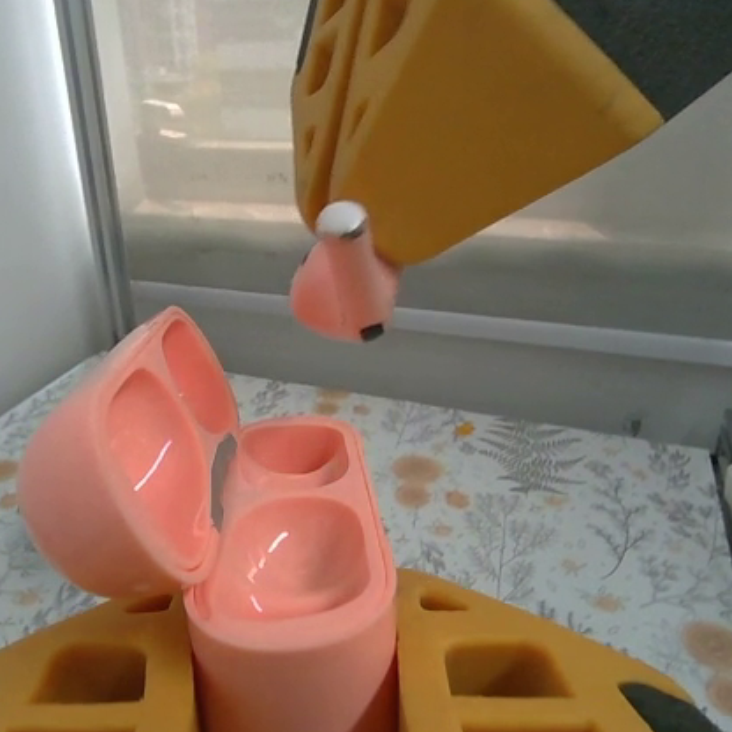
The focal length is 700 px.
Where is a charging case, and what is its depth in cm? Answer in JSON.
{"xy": [291, 623], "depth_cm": 6.3}
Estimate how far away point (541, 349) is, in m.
0.799
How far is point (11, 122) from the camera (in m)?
0.769
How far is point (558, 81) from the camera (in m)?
0.083
